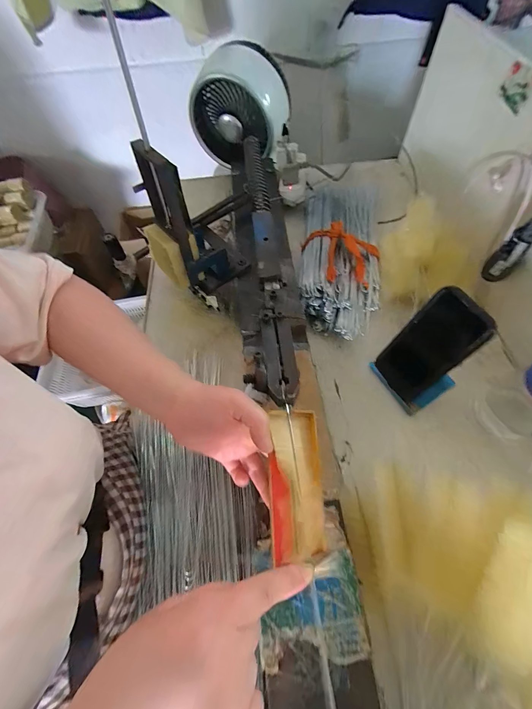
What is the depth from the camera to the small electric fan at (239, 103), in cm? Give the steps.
Opposite edges: (234, 40), (234, 166)
Actual size parallel to the image plane ≈ 28.2 cm
Size in pixels = 166 − 40 = 126 px
Focal length ≈ 300 px
Depth = focal length × actual size ÷ size in pixels = 300 × 28.2 ÷ 126 = 67.1 cm
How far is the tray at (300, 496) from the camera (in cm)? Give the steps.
Opposite edges: (292, 409), (298, 562)
Actual size parallel to the image plane ≈ 14.1 cm
Size in pixels = √((298 − 292)² + (562 − 409)²) = 153 px
Depth = focal length × actual size ÷ size in pixels = 300 × 14.1 ÷ 153 = 27.6 cm
